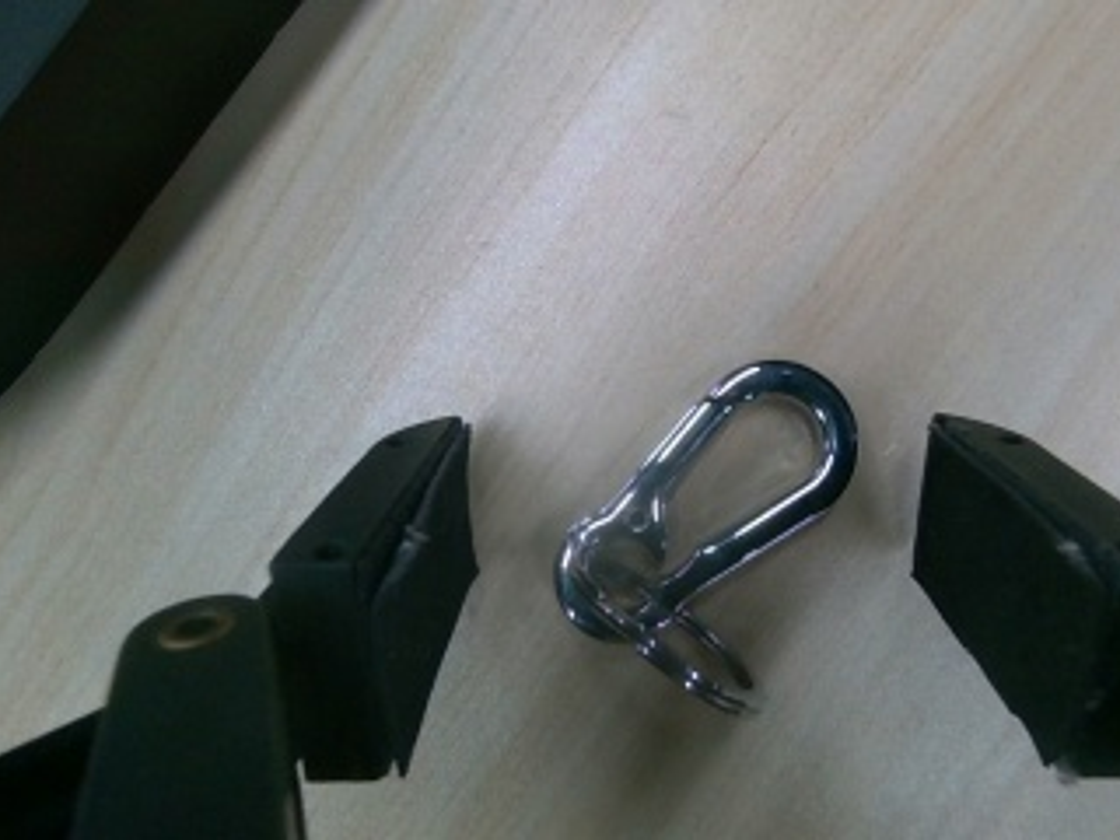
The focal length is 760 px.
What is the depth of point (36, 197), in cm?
9.1
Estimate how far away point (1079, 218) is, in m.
0.114
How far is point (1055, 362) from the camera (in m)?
0.114
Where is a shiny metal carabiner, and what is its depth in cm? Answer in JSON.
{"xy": [624, 603], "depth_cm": 10.8}
